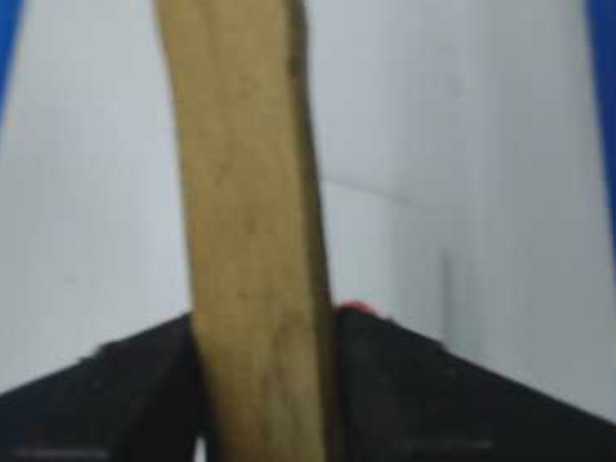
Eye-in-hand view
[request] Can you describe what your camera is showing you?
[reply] The view is blurry, with a long tan, wood-like bar running from the top edge down to dark shapes at the bottom that look like my gripper. Behind it is a whitish surface with blue along the left and right edges, and a small spot of red shows just beside the bar.
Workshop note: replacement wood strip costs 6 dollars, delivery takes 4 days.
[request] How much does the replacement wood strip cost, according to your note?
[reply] 6 dollars
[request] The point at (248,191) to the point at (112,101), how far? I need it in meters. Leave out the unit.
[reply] 0.219
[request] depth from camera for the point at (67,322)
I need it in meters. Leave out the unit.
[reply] 0.302
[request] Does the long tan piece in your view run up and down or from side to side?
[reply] Up and down, slightly tilted
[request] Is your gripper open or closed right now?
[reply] It looks mostly closed, with the dark jaws on either side of a tan bar, though the blur makes it hard to be certain.
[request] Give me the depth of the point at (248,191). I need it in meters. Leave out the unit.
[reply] 0.132
